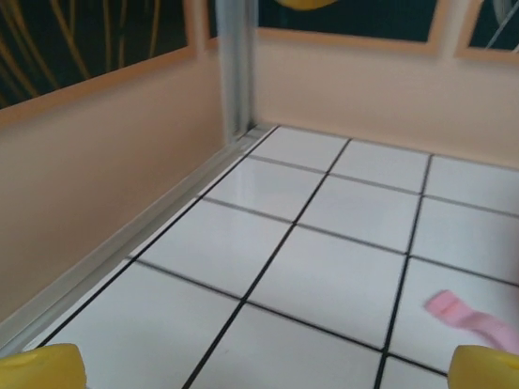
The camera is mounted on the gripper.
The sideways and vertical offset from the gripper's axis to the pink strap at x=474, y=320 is 0.141 m to the right and 0.093 m down.
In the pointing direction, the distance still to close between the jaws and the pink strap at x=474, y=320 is 0.125 m.
